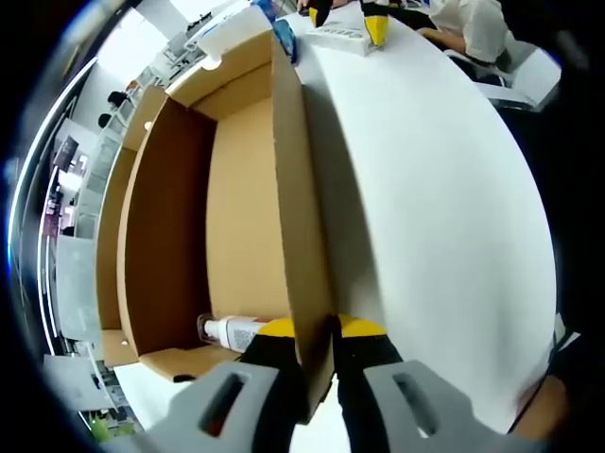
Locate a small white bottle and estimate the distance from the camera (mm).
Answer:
(230, 330), 135 mm

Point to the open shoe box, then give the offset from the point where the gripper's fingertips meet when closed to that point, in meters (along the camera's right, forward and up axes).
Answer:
(237, 190), offset (-0.078, 0.069, 0.091)

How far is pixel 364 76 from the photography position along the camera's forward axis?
181mm

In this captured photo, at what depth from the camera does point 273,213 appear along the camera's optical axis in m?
0.17

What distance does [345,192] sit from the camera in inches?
6.34

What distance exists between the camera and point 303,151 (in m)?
0.14

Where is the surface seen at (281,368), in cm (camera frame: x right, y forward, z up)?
(-1.3, 6.0, -5.2)

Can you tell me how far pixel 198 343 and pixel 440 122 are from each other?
330 mm

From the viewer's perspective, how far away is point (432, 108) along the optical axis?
0.15 meters

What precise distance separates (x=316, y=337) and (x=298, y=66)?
31.7 cm

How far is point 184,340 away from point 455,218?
27.1cm

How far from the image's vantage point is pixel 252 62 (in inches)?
6.16

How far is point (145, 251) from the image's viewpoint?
13.3cm

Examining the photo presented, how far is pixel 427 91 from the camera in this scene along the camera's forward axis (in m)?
0.15

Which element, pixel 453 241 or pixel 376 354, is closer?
pixel 376 354

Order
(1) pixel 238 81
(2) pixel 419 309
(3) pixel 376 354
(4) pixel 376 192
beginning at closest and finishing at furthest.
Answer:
1. (3) pixel 376 354
2. (2) pixel 419 309
3. (4) pixel 376 192
4. (1) pixel 238 81

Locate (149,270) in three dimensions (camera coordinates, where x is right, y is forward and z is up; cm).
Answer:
(-15.3, 13.4, -3.8)

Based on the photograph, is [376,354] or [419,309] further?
[419,309]

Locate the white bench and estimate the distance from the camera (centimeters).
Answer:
(435,208), 13.7 centimeters

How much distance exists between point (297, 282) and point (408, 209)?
4.26 inches
